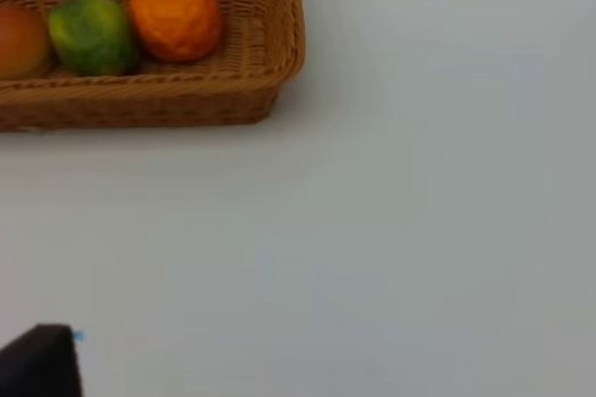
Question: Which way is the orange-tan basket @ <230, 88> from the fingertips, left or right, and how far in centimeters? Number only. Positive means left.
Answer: 6

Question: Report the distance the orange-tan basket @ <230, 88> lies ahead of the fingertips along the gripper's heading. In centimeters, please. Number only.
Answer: 36

